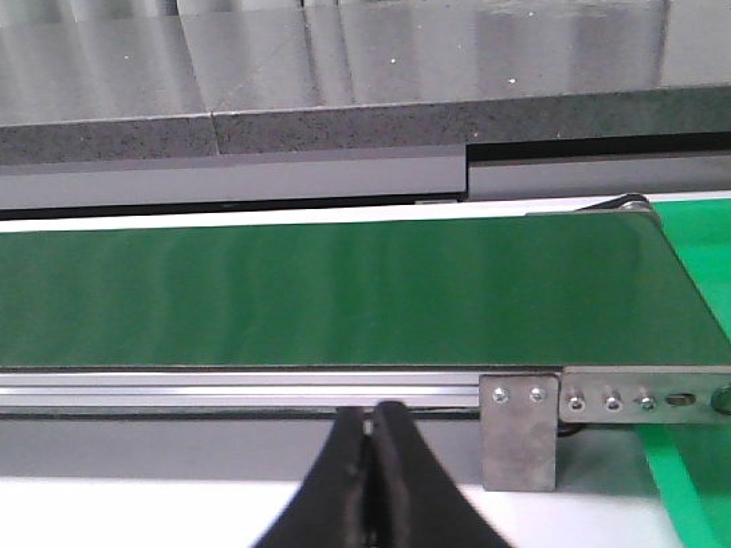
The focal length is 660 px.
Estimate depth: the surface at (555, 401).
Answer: 284 mm, roughly.
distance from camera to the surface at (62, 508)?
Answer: Somewhere near 330 mm.
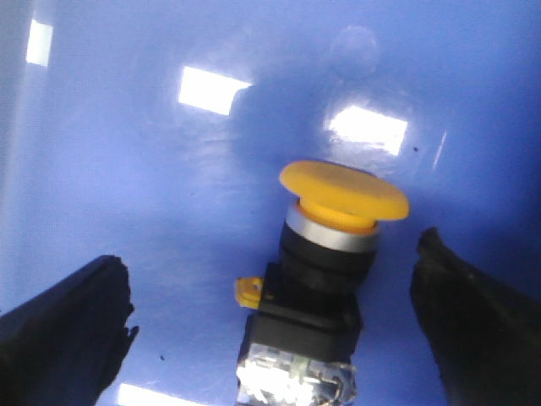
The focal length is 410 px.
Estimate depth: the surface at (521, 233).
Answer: 142 mm, roughly.
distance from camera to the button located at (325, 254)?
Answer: Somewhere near 118 mm.
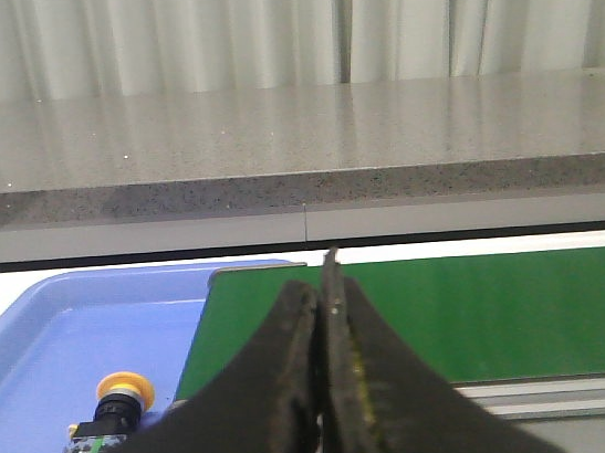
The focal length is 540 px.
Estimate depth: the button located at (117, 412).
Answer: 373 mm, roughly.
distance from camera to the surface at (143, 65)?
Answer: Somewhere near 1162 mm.
